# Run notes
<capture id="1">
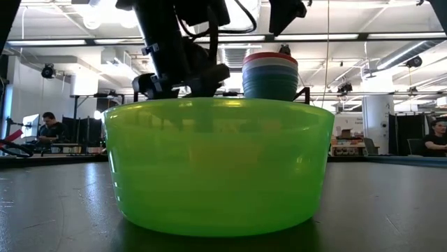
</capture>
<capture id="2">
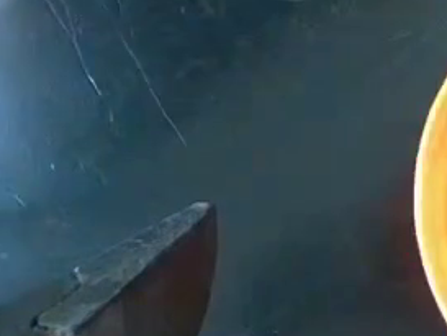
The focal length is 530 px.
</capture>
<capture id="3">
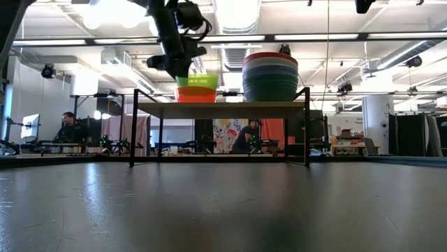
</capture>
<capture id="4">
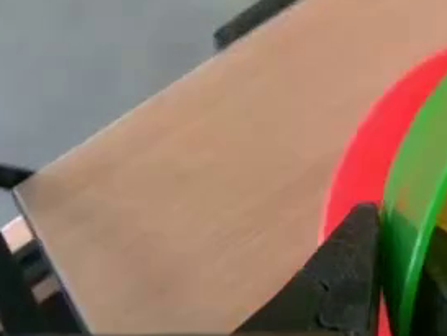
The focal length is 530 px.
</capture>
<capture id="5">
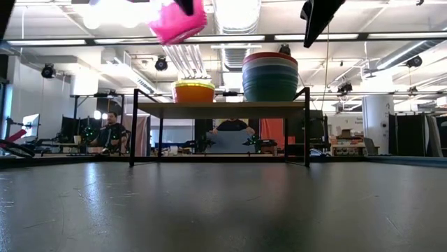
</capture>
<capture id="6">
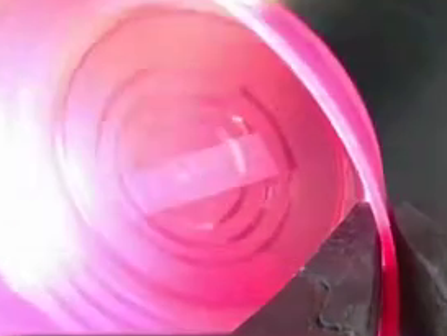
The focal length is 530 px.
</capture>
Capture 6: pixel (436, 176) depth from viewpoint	34.3 cm
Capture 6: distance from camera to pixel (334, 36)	39.8 cm
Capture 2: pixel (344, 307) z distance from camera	16.7 cm
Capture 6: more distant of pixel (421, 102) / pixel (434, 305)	pixel (421, 102)
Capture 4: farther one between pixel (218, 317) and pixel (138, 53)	pixel (138, 53)
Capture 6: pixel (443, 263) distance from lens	7.3 cm
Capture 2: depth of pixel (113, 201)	19.7 cm
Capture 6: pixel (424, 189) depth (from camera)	34.6 cm
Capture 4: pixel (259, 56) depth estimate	17.9 cm
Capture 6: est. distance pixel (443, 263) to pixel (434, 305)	0.8 cm
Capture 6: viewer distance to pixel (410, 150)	35.5 cm
